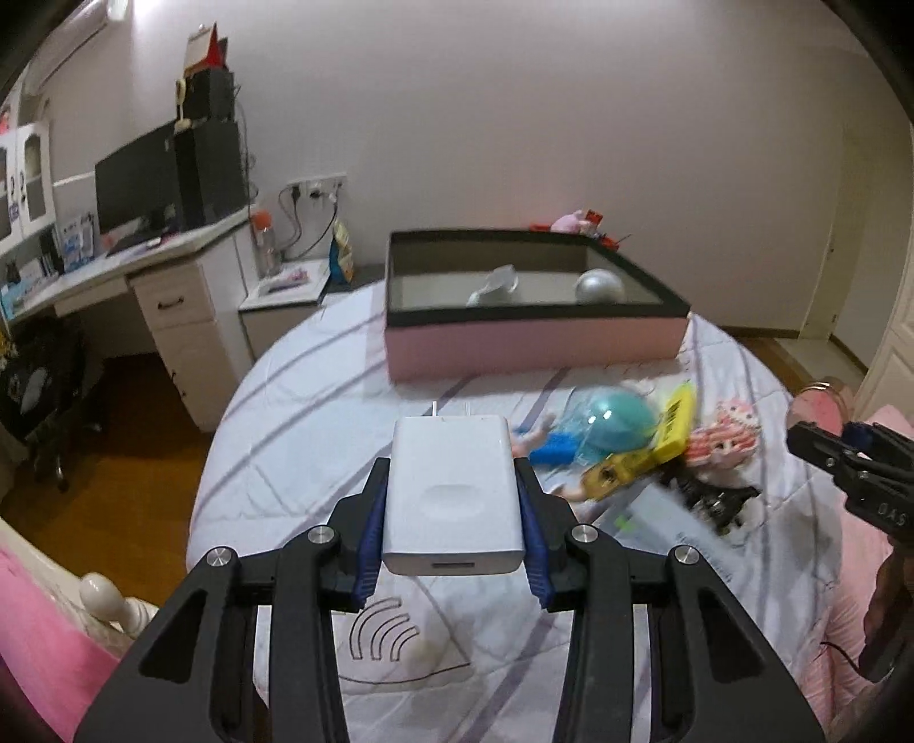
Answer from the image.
Which direction, right or left, gets the white charger block seen at (452, 512) over to the silver ball?
A) right
B) left
A
Taking the silver ball as the reference, is the white charger block seen at (452, 512) farther or closer from the camera's point of view?
A) closer
B) farther
A
Is the white charger block seen at (452, 512) under 18 mm across?
A) Yes
B) No
B
To get to the silver ball, does the white charger block seen at (452, 512) need to travel up or down in the frame?
A) up
B) down
A
